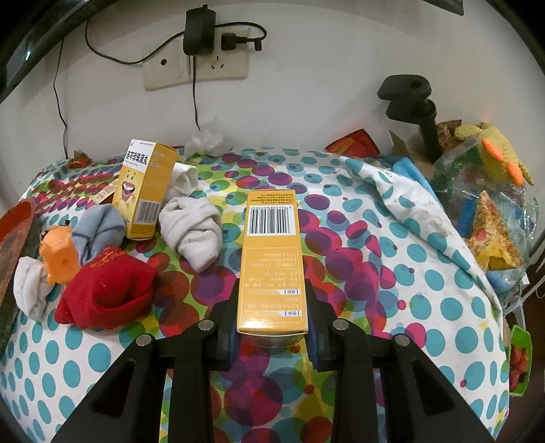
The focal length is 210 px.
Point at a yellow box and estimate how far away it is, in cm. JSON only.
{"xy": [271, 316], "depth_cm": 8.3}
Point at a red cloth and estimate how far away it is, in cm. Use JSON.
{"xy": [110, 291], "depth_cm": 9.2}
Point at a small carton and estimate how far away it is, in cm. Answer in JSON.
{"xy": [148, 163], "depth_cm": 14.4}
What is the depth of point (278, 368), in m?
0.109
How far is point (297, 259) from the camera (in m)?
0.097
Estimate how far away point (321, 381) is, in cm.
10.2
